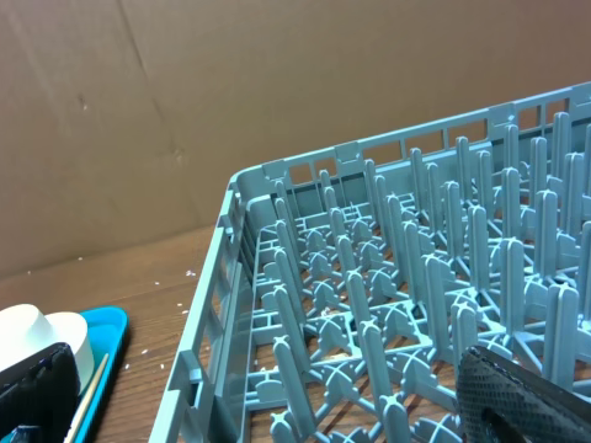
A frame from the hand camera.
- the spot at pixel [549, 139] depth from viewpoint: 48 cm.
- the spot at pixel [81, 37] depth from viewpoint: 50 cm.
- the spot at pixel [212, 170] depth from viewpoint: 60 cm.
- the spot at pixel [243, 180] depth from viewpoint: 50 cm.
